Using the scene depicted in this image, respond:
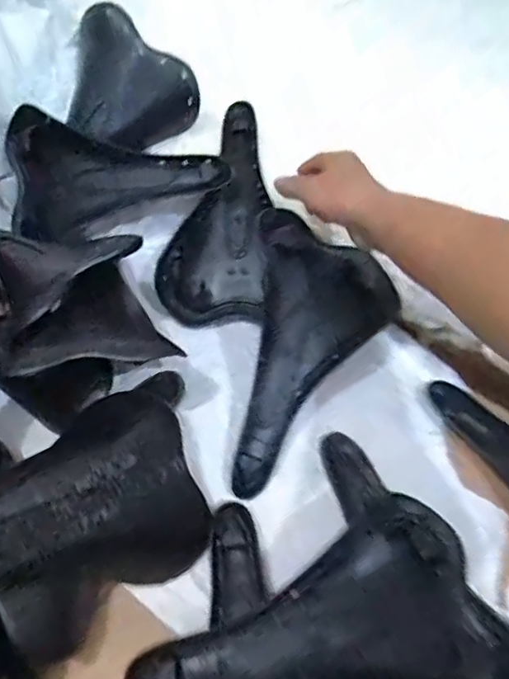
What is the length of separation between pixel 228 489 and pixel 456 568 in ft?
0.622

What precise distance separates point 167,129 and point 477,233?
384 millimetres

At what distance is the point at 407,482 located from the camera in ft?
1.709

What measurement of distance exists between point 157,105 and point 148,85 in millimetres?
21

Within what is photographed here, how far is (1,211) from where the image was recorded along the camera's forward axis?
67.0 centimetres

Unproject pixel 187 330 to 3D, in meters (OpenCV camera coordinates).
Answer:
(-0.070, -0.010, 0.601)

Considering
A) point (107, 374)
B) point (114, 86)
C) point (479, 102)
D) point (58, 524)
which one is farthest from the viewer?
point (479, 102)

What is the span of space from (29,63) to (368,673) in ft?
2.185

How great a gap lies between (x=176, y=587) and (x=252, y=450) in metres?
0.127

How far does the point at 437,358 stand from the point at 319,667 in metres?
0.307

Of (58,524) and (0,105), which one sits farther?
(0,105)

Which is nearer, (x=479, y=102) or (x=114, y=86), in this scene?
(x=114, y=86)

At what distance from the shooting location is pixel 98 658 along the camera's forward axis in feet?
1.419

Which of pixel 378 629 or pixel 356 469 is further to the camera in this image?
pixel 356 469

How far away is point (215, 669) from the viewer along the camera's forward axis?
16.01 inches

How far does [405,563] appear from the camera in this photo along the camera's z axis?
42.5cm

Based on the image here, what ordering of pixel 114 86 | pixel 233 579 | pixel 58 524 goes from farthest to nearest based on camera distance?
pixel 114 86 > pixel 233 579 > pixel 58 524

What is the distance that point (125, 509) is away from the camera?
42.4 centimetres

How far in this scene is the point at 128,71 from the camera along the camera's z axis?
1.961 feet

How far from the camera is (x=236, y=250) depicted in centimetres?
61.1

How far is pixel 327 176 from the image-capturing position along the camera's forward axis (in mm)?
478

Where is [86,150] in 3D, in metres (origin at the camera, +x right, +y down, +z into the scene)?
(-0.182, -0.205, 0.614)

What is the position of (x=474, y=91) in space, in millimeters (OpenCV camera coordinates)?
(396, -446, 1032)
